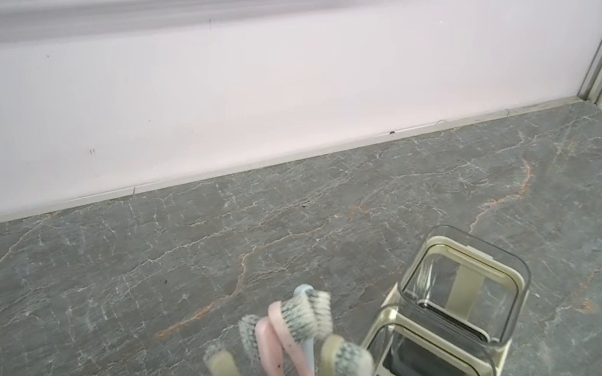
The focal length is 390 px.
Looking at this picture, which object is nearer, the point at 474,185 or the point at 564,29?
the point at 474,185

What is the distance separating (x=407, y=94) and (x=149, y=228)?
383mm

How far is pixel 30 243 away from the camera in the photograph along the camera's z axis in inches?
17.61

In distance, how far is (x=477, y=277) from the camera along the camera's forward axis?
0.973 feet

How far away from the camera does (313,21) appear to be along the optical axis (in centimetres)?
48.1

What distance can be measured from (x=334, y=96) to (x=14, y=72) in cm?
34.6

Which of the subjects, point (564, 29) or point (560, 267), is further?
point (564, 29)

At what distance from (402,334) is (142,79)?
14.93 inches

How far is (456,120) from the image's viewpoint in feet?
1.996

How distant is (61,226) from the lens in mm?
462

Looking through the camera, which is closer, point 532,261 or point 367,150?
point 532,261

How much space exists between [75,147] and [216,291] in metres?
0.242

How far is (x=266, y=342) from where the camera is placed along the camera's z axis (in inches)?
6.67

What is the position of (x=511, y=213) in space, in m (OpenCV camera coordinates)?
(0.255, 0.029, 0.448)

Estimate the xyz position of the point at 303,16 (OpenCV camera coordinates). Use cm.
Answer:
(0.6, -18.7, 47.5)

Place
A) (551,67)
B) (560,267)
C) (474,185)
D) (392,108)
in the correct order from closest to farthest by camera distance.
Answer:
1. (560,267)
2. (474,185)
3. (392,108)
4. (551,67)

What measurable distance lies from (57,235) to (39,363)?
14.2 centimetres

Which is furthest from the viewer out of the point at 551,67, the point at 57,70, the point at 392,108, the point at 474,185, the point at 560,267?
the point at 551,67

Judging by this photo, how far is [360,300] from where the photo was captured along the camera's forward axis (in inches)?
14.67

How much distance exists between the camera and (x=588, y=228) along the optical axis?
16.69 inches

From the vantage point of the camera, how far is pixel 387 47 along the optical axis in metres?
0.524

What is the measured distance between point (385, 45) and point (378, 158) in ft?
0.456

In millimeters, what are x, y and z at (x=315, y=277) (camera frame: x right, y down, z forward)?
(18, 85, 395)
